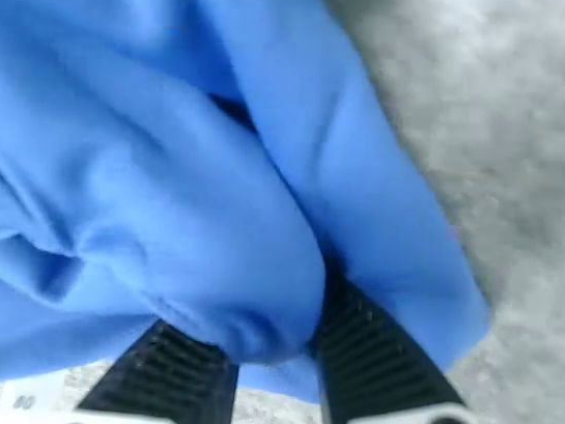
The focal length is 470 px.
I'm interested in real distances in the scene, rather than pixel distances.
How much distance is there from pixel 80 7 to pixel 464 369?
141mm

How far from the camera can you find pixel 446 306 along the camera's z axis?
11.8 cm

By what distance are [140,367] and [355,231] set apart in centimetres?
5.4

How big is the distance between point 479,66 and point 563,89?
0.057 ft

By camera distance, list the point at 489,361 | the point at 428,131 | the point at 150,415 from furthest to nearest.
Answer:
the point at 489,361, the point at 428,131, the point at 150,415

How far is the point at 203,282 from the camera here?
0.098 meters

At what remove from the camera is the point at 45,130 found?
9.3cm

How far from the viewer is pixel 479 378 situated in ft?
0.484

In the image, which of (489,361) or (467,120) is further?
(489,361)

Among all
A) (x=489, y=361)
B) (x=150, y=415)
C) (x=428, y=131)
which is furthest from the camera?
(x=489, y=361)

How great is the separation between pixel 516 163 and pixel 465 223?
1.8cm

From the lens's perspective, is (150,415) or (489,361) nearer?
(150,415)

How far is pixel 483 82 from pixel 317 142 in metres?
0.035

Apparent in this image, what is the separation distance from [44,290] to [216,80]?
0.244 feet

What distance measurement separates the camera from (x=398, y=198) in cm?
10.5

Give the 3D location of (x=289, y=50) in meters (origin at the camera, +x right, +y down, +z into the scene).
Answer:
(0.001, -0.031, 0.090)

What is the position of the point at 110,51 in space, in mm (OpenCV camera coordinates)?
(-34, -32, 95)

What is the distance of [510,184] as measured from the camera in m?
0.106

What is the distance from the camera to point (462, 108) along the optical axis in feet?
0.322

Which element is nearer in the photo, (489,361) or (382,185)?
(382,185)

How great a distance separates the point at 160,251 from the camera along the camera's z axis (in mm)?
98

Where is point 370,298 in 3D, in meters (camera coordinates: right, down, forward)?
(0.022, 0.022, 0.118)

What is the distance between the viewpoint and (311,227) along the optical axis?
111 mm
